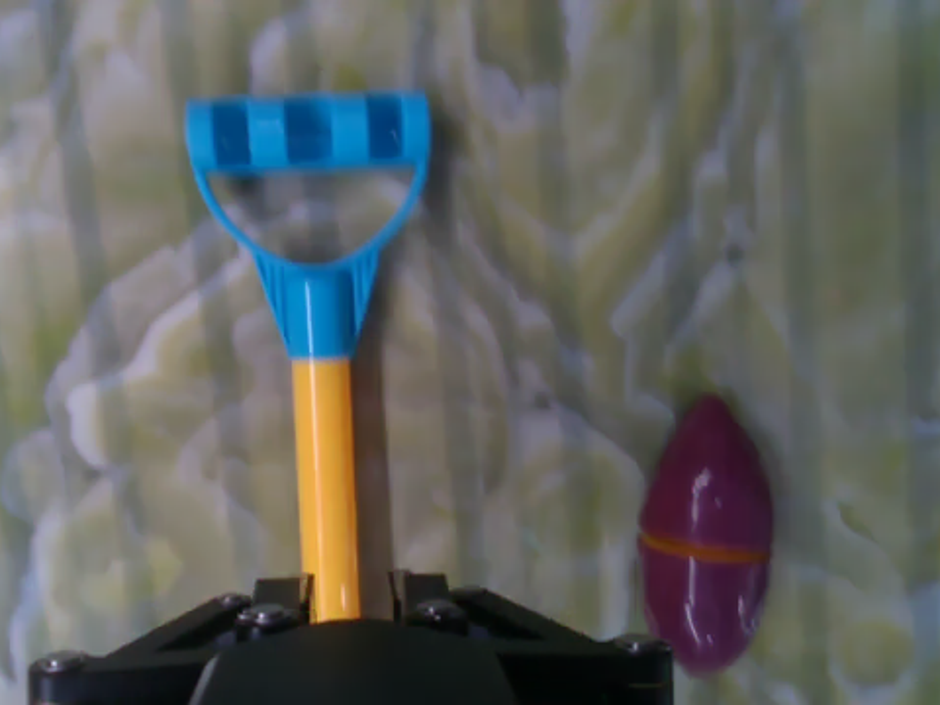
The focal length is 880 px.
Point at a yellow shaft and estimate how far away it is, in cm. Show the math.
Pixel: (320, 375)
Edges: (300, 491), (352, 488)
Apparent size = sqrt((352 - 300)^2 + (491 - 488)^2) = 52 px
Actual size: about 1.8 cm
Depth = focal length * actual size / apparent size = 880 * 1.8 / 52 = 30.5 cm
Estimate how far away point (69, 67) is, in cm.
29.4
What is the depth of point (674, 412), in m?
0.310
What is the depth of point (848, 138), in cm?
29.7
